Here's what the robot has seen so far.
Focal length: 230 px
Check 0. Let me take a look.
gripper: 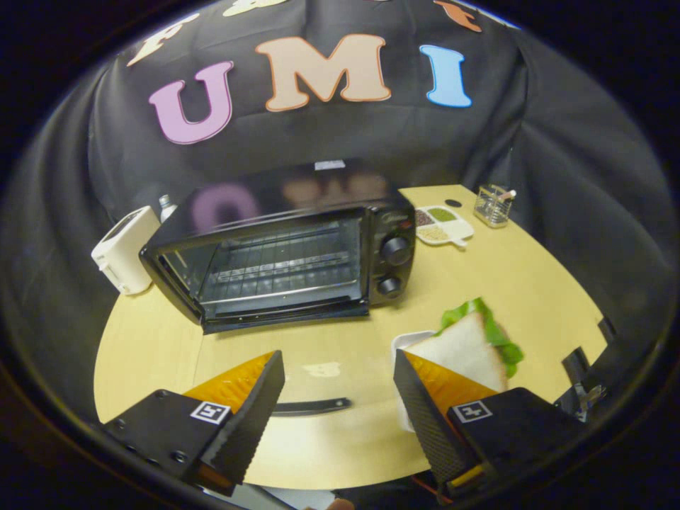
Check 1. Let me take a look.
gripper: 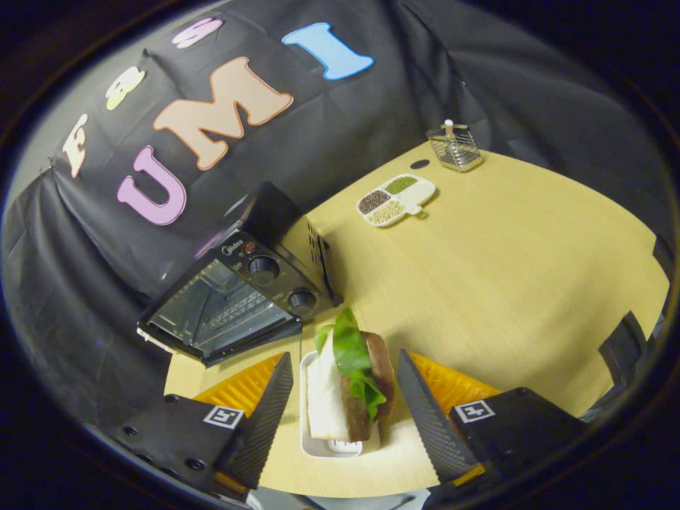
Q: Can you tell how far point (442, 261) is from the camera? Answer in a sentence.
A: Point (442, 261) sits 29.4 centimetres from the camera.
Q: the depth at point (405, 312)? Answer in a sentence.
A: Point (405, 312) has a depth from the camera of 26.6 centimetres.
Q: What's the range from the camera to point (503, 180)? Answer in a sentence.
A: Point (503, 180) appears at a camera distance of 33.9 centimetres.
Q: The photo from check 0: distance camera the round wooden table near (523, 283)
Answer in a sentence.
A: From where the picture was taken, the round wooden table near (523, 283) is about 35.7 centimetres away.
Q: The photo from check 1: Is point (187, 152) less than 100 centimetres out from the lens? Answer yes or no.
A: Yes.
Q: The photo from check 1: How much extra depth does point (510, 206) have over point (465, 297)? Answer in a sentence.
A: The offset in depth of point (510, 206) relative to point (465, 297) is 5.4 centimetres.
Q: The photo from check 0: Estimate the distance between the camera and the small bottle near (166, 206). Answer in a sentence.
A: Looking through the camera, the small bottle near (166, 206) is about 39.7 centimetres away.
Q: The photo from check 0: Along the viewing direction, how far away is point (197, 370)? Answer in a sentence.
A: The range from the camera to point (197, 370) is 26.2 centimetres.
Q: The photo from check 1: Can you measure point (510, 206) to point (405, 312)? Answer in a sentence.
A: The Euclidean distance from point (510, 206) to point (405, 312) measures 25.4 centimetres.
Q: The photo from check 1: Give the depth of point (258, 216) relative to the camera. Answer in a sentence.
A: Along the camera's viewing axis, point (258, 216) is 26.9 centimetres out.
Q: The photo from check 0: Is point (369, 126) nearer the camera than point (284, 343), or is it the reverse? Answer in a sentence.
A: Between point (369, 126) and point (284, 343), the lens is nearest to point (284, 343).
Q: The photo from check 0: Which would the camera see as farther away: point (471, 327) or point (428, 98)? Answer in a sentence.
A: Between point (471, 327) and point (428, 98), the more distant from the lens is point (428, 98).
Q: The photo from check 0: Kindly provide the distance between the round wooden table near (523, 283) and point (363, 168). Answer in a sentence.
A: The Euclidean distance from the round wooden table near (523, 283) to point (363, 168) measures 40.1 centimetres.
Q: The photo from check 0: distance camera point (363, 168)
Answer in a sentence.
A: From the look of it, point (363, 168) is 35.0 centimetres from the camera.
